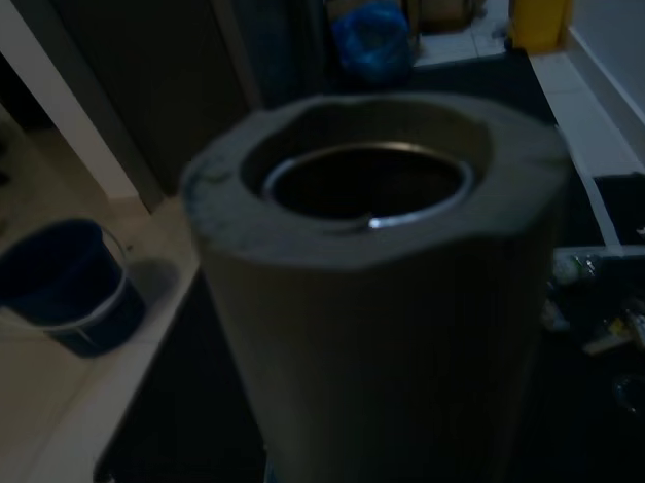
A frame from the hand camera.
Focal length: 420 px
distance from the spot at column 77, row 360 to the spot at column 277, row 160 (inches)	49.7
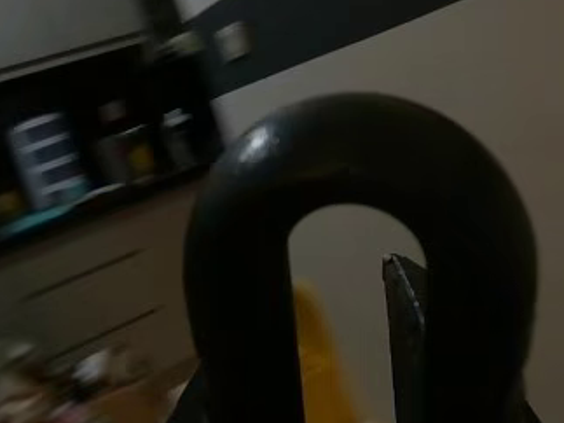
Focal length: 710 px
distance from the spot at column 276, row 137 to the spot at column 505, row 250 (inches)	0.8
